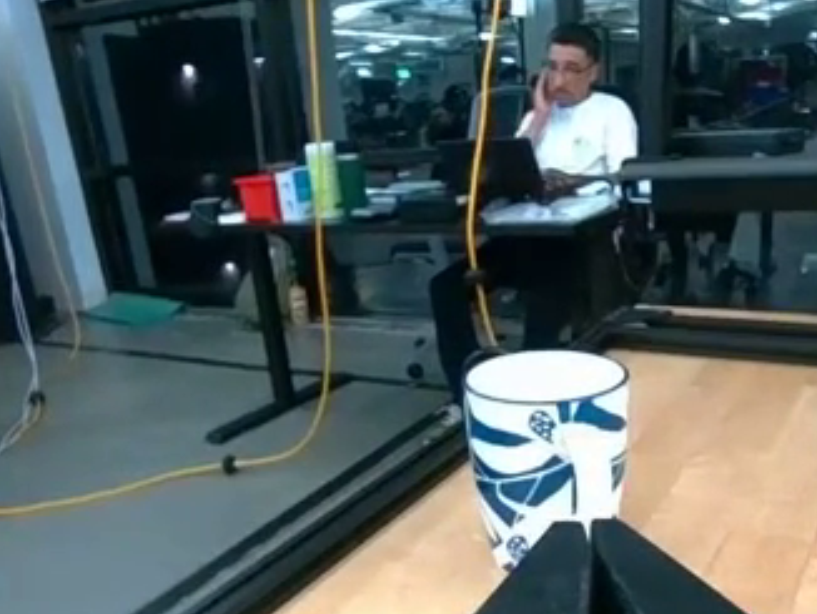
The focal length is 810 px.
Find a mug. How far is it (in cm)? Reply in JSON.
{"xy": [545, 397], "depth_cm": 39.5}
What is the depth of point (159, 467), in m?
2.699
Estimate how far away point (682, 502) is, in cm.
49.7
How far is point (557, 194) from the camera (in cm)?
237.6
